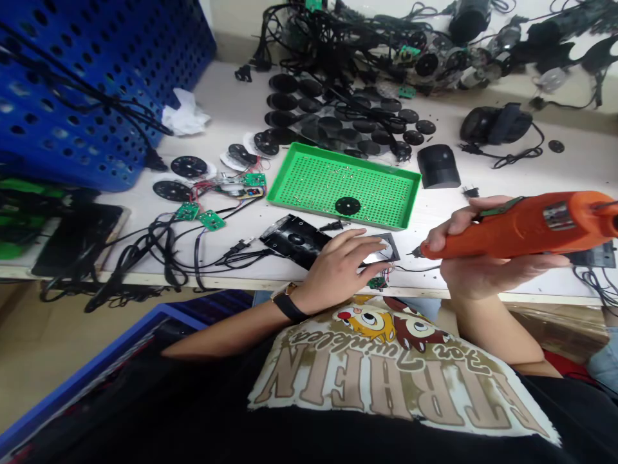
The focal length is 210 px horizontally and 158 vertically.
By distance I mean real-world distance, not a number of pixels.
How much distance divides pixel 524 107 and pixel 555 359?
1078mm

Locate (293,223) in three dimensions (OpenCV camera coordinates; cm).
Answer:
(-2.1, -1.8, 34.7)

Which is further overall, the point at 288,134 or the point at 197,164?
the point at 288,134

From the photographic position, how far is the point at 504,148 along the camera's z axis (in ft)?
1.269

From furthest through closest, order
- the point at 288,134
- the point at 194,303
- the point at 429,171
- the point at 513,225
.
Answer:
the point at 194,303 > the point at 288,134 > the point at 429,171 > the point at 513,225

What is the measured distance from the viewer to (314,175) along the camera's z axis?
0.392 metres

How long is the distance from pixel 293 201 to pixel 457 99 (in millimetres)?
493

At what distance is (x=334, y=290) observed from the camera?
0.248m

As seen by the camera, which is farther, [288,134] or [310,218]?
[288,134]

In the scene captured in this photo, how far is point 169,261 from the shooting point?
0.385 meters

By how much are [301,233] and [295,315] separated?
0.534 ft

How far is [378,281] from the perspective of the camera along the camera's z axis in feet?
1.099

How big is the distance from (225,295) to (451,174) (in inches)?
39.79

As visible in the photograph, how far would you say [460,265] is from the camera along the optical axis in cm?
17.0

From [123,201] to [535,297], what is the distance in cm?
77.3

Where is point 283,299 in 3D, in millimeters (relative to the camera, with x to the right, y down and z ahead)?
(-30, 112, 274)

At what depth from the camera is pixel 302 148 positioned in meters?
0.383

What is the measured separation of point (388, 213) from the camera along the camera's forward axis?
0.365m

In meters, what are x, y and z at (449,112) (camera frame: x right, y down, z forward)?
(0.312, -0.359, 0.410)

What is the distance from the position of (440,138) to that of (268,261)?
0.481 meters

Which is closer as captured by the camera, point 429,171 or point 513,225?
point 513,225

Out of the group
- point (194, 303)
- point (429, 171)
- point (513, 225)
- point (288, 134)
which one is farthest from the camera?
point (194, 303)

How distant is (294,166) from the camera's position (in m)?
0.399
